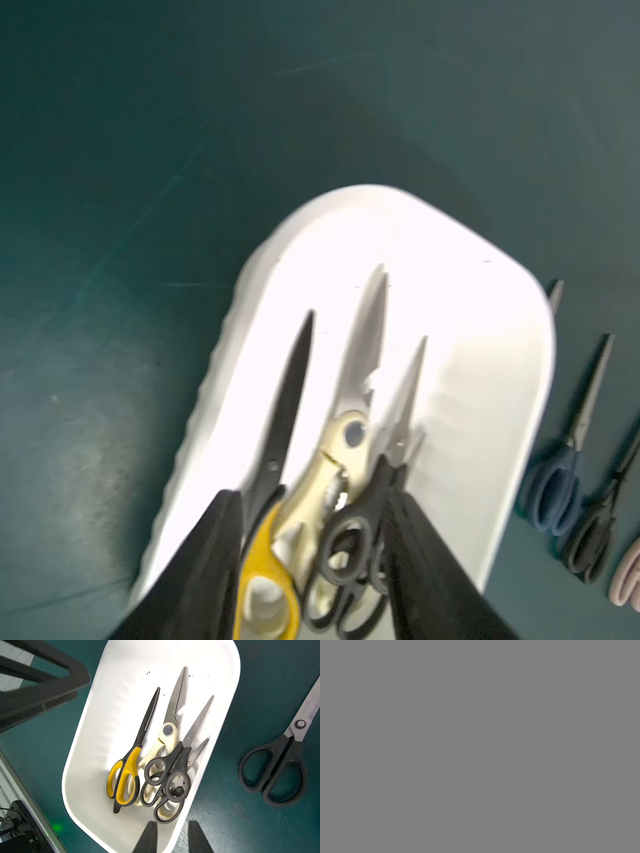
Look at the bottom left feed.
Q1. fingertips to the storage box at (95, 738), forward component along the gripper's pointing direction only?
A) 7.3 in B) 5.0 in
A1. B) 5.0 in

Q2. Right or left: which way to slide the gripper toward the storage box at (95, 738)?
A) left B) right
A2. A) left

